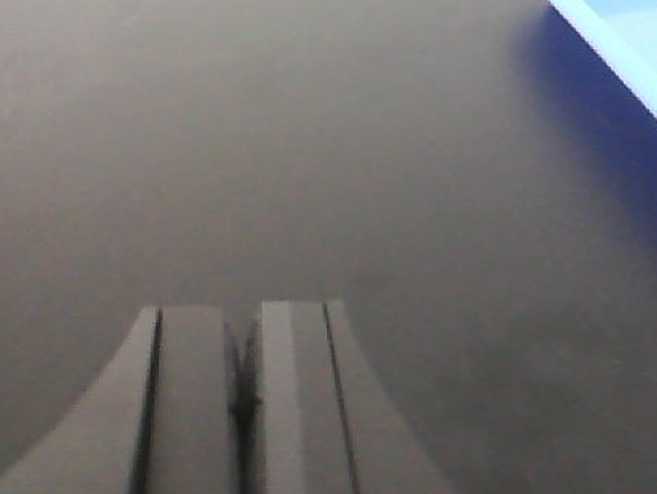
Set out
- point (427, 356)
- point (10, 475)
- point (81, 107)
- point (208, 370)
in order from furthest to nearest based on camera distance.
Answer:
1. point (81, 107)
2. point (427, 356)
3. point (208, 370)
4. point (10, 475)

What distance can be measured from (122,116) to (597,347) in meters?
0.257

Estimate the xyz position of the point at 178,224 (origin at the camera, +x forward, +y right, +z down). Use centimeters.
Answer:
(33.9, -6.5, -0.9)

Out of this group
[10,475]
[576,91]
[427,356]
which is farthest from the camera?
[576,91]

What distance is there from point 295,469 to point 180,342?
0.092 ft

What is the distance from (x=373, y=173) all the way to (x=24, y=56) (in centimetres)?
25.6

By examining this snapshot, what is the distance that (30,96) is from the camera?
432mm

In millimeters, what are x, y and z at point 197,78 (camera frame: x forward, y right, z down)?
(433, -73, -95)

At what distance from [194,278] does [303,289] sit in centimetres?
4.5

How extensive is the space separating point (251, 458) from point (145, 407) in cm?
1.4

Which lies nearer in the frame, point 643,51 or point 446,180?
point 446,180

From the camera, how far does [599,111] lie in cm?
37.7

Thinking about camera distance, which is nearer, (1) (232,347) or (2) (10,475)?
(2) (10,475)

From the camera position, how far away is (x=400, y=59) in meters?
0.429

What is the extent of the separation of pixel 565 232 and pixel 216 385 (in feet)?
0.813

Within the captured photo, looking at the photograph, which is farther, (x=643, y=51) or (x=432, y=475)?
(x=643, y=51)

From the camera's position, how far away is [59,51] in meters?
0.471

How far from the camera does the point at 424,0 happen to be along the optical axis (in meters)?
0.480

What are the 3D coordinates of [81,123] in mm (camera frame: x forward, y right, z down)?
(407, -132, -66)

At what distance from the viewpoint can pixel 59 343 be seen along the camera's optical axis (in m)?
0.293

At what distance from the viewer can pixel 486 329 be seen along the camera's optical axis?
286 millimetres

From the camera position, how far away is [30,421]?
0.268 meters

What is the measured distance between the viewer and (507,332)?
28.5 centimetres
